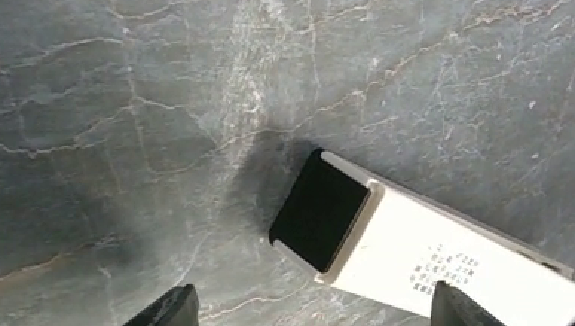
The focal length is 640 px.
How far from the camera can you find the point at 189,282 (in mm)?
162

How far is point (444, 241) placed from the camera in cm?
17.2

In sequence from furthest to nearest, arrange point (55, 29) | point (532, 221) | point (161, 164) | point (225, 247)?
point (532, 221), point (225, 247), point (161, 164), point (55, 29)

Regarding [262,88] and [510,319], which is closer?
[262,88]

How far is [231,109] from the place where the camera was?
0.148 m

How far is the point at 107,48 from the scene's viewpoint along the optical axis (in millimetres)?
126

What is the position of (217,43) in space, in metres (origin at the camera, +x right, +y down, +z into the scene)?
(-0.015, -0.025, 0.140)

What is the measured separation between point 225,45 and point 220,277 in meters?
0.061

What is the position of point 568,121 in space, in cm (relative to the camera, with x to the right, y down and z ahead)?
(11.1, -1.6, 24.9)

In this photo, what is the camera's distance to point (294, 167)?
168 millimetres

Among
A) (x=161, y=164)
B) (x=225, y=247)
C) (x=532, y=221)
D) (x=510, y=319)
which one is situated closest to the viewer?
(x=161, y=164)

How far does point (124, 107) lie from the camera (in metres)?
0.132

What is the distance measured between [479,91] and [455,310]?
10.2cm

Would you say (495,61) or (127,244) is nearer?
(127,244)

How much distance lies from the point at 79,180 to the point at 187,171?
0.082 ft

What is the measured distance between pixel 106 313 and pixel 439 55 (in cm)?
11.4

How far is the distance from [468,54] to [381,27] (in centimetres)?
4.1

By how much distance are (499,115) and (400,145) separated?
4.8 cm

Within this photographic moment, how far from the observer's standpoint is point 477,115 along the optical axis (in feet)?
0.686

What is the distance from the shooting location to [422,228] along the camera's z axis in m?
0.166

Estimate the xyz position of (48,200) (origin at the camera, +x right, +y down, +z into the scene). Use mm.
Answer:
(-48, 8, 130)

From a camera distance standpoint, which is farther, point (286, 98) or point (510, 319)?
point (510, 319)

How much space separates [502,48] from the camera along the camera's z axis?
20.3 cm
